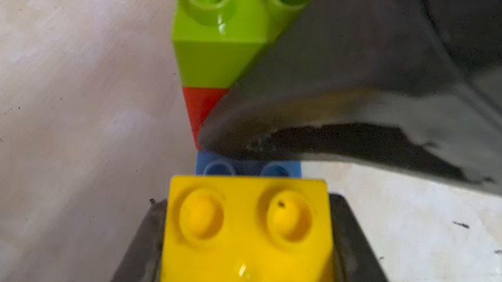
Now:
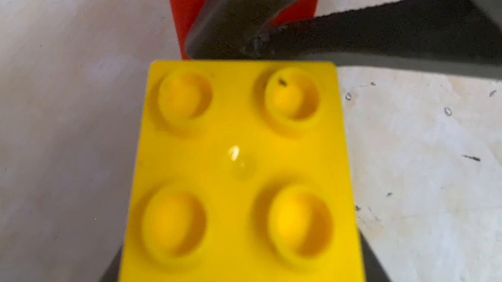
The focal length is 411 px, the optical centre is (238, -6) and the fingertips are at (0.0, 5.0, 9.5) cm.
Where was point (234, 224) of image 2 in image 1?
out of view
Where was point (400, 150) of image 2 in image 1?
[393, 215]
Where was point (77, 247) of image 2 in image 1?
out of view
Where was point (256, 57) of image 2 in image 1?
[260, 156]
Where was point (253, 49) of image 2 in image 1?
[257, 145]
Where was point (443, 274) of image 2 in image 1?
out of view
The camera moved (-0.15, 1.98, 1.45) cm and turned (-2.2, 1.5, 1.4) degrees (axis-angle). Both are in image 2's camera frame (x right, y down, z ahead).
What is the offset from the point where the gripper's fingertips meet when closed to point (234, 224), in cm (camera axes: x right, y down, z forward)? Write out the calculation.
Match in image 1: out of view, so can't triangulate
Depth ≈ 6.0 cm
Right of the camera ≈ -0.1 cm
Down from the camera ≈ 3.1 cm
Offset = (right, down, depth) - fingertips = (-0.1, 3.1, 6.0) - (0.0, 5.0, 9.5) = (-0.1, -1.9, -3.5) cm
If I closed now, would that point be between the fingertips? no
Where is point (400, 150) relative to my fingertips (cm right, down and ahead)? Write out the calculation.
Match in image 1: (393, 215)
Lens distortion: small, but non-square pixels can throw off triangulation
Depth ≈ 15.7 cm
Right of the camera ≈ 6.2 cm
Down from the camera ≈ 5.6 cm
Offset = (right, down, depth) - fingertips = (6.2, 5.6, 15.7) - (0.0, 5.0, 9.5) = (6.2, 0.6, 6.2) cm
If I closed now, would that point be between the fingertips? no
